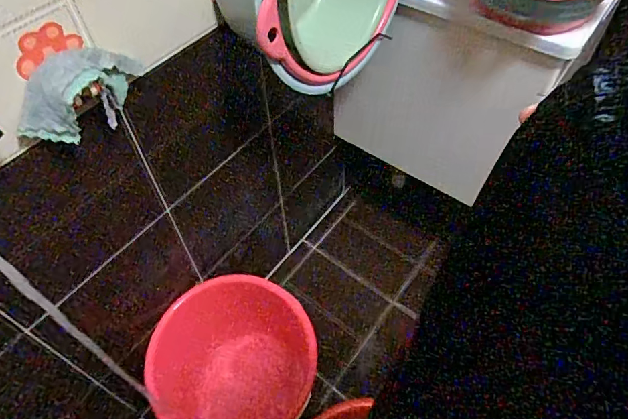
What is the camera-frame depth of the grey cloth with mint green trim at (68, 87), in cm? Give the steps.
Edge pixels: (30, 75), (141, 75)
Actual size across the view ≈ 14.5 cm
Size in pixels = 141 - 30 = 111 px
Focal length ≈ 460 px
Depth = focal length · actual size / size in pixels = 460 · 14.5 / 111 = 60.1 cm
